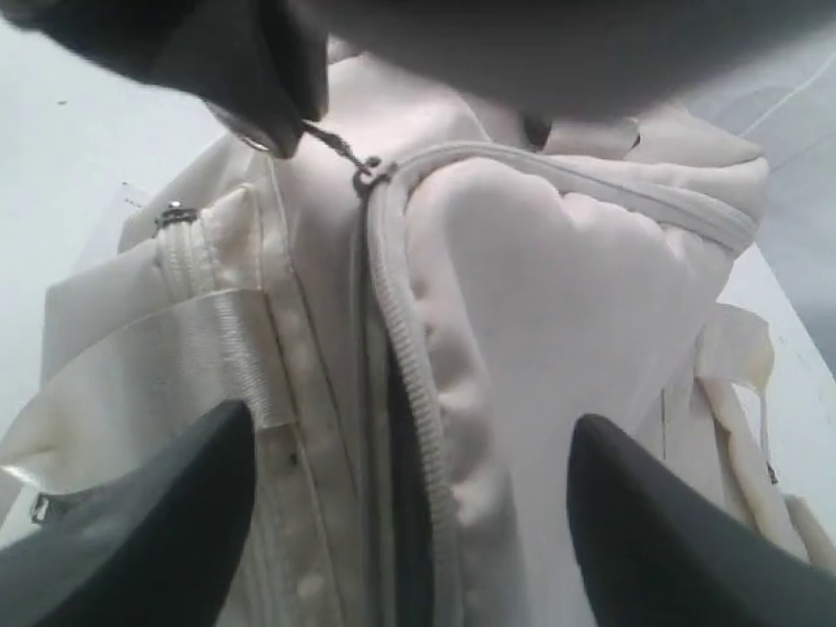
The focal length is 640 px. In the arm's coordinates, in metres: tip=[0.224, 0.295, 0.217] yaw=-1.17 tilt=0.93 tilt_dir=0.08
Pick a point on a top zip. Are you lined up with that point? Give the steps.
Top zip: at (412, 367)
Where the gripper would land if lowered vertically: (335, 503)
Offset right in the picture ~ 0.001 m
Offset up in the picture ~ 0.019 m
Picture right, in the arm's axes = (cos(yaw), sin(yaw)) = (cos(-1.17), sin(-1.17)) = (0.390, -0.921)
Picture up, in the arm's axes = (-sin(yaw), cos(yaw)) = (0.921, 0.390)
Move = offset right * picture right + offset up * picture up = 0.001 * (0.390, -0.921) + 0.019 * (0.921, 0.390) = (0.018, 0.006) m
New position = tip + move = (0.224, 0.295) + (0.018, 0.006) = (0.242, 0.301) m
Distance to move = sqrt(0.018**2 + 0.006**2) = 0.019 m
Lined up (within 0.02 m)? 0.019 < 0.02, so yes
